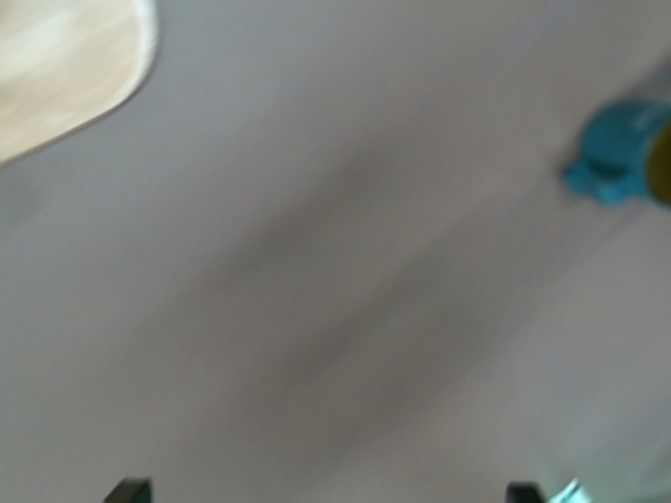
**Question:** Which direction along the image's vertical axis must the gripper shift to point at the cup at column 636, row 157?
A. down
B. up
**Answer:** B

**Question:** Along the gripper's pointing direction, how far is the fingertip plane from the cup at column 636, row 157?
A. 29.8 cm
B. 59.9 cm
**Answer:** A

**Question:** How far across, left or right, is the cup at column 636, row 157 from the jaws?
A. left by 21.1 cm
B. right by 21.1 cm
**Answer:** B

